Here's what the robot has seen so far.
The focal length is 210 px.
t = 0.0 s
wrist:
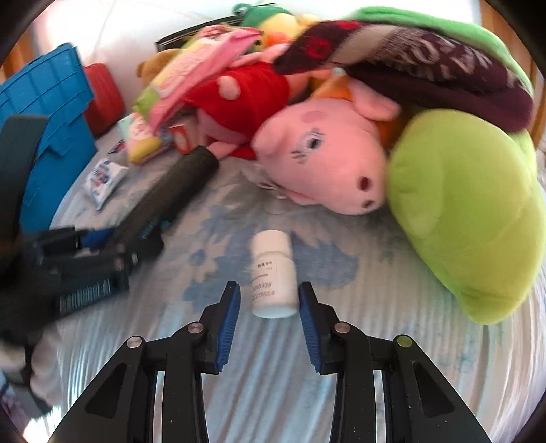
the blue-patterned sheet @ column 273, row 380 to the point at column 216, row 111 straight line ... 22 centimeters.
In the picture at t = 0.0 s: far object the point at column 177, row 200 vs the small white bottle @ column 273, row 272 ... The point at column 177, row 200.
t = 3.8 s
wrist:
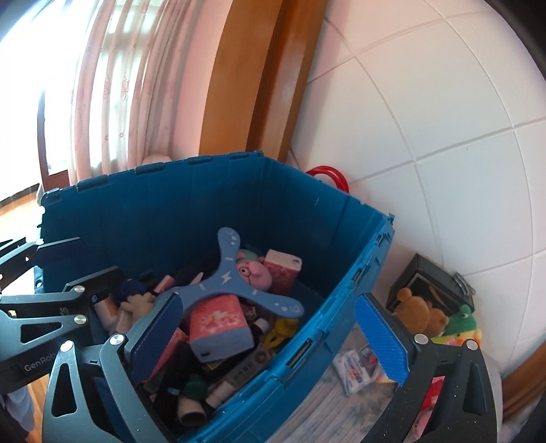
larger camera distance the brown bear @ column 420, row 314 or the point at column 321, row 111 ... The point at column 321, row 111.
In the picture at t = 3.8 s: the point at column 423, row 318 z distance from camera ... 41 centimeters.
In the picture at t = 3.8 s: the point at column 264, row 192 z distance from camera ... 60 centimeters.
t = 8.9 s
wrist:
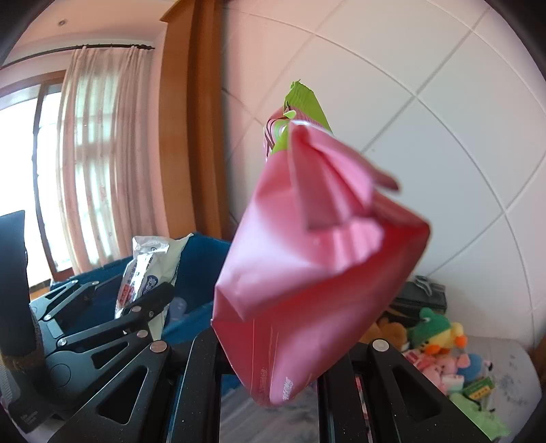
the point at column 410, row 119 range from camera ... 43 centimeters.
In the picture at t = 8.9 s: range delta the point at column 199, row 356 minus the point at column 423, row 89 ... -30 centimeters.
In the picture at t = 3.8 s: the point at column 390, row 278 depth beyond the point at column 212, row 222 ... 15 centimeters.
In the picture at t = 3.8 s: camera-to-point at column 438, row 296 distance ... 46 centimeters.
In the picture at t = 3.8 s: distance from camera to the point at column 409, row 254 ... 61 centimeters.
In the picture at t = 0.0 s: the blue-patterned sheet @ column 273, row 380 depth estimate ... 10 centimeters.
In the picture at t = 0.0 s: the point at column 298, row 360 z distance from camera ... 11 centimeters.
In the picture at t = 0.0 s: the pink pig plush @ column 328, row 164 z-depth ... 11 centimeters.
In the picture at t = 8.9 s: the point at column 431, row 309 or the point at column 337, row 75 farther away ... The point at column 337, row 75.
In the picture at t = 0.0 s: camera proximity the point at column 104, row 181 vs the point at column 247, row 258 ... The point at column 247, row 258.
